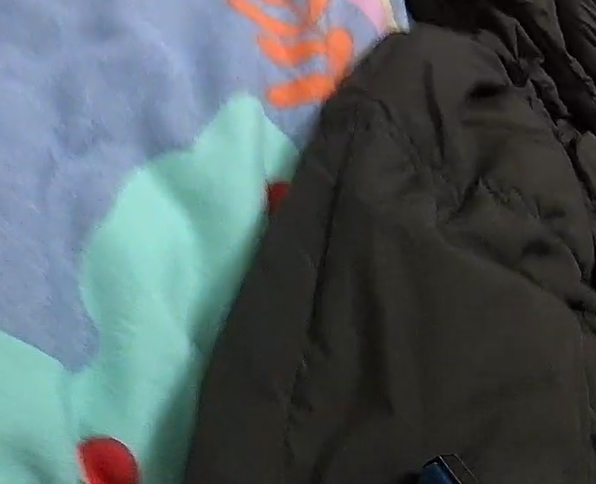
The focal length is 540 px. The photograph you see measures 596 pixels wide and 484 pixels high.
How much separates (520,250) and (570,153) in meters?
0.140

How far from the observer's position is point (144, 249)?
14.3 cm

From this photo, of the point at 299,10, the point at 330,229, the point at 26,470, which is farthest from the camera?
the point at 299,10

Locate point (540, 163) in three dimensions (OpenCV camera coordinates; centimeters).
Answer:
(9.5, -3.2, 19.2)

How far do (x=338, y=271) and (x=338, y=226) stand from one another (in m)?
0.015

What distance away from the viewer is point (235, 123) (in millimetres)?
177

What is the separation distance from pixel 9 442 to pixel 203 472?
0.045 meters

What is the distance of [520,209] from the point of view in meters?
0.169

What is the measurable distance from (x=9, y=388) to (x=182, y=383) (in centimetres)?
4.4

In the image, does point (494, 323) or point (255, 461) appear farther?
point (494, 323)

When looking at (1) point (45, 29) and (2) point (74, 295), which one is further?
(1) point (45, 29)

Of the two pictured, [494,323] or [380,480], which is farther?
[494,323]

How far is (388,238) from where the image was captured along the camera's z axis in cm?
14.6

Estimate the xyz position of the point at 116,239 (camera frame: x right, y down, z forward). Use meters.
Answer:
(-0.049, -0.001, 0.139)

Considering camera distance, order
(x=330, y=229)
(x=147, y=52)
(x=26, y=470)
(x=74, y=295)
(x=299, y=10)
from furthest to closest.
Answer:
(x=299, y=10), (x=147, y=52), (x=330, y=229), (x=74, y=295), (x=26, y=470)

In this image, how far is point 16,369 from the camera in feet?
0.357

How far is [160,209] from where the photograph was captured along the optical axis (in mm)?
151

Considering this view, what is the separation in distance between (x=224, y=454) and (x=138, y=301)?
0.048 metres

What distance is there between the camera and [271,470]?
0.110 metres

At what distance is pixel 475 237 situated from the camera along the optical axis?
0.152m

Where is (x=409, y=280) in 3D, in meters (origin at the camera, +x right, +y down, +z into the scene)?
(0.030, 0.010, 0.139)

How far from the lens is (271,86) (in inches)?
7.61

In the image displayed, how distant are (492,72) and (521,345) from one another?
13.9cm
